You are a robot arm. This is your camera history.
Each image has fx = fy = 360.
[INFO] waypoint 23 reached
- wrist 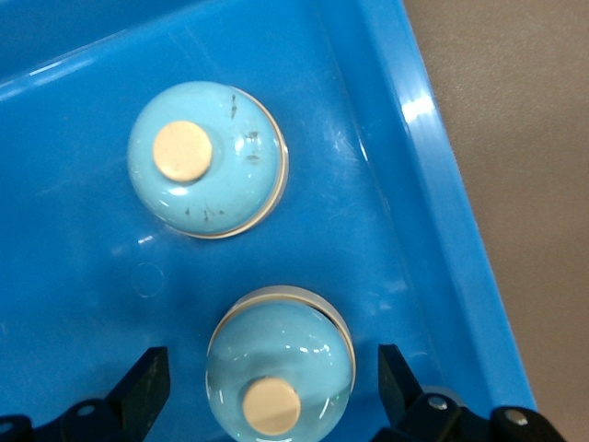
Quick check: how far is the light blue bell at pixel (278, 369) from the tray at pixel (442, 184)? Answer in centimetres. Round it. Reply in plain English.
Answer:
Estimated: 9 centimetres.
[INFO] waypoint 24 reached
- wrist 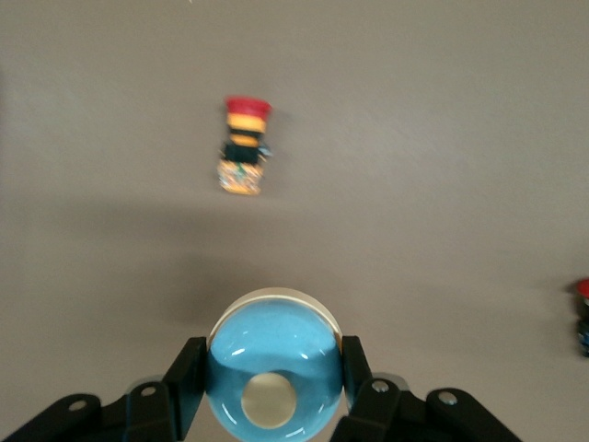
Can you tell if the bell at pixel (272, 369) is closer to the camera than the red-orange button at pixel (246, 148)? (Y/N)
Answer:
Y.
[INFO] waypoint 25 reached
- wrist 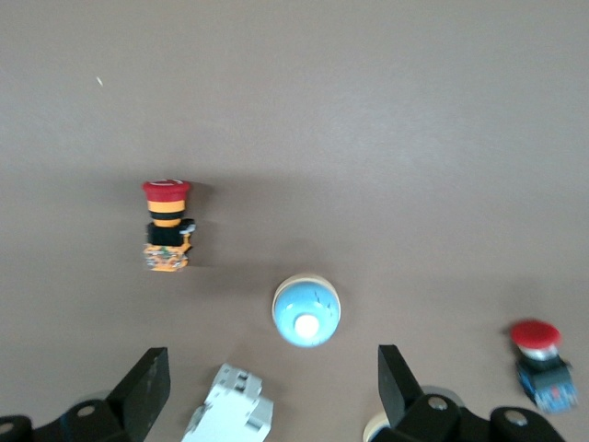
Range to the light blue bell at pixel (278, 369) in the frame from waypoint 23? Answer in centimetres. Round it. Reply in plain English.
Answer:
13 centimetres.
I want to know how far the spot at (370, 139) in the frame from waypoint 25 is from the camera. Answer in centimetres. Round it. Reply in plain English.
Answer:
It's roughly 31 centimetres from the lens.
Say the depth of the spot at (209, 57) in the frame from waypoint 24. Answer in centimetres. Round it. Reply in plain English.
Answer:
I'd say 31 centimetres.
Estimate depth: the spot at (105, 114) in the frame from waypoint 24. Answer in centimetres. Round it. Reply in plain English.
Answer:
About 31 centimetres from the camera.
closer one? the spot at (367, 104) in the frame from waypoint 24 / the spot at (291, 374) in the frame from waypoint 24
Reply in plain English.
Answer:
Going with the spot at (291, 374) in the frame from waypoint 24.
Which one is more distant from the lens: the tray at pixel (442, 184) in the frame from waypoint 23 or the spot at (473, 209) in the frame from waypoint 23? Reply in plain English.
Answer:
The spot at (473, 209) in the frame from waypoint 23 is deeper.
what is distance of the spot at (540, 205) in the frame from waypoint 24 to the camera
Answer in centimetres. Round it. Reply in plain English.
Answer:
Somewhere near 33 centimetres.
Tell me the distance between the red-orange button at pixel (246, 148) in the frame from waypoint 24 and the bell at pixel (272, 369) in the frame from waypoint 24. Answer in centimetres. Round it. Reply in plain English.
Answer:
roughly 20 centimetres
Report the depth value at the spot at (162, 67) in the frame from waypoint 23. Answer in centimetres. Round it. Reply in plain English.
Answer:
16 centimetres from the camera.
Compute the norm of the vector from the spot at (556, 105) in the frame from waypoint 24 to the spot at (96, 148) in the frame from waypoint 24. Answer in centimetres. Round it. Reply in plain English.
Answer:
Estimated: 41 centimetres.
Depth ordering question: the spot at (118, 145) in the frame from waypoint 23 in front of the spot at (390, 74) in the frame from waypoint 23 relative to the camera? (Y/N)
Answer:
N.
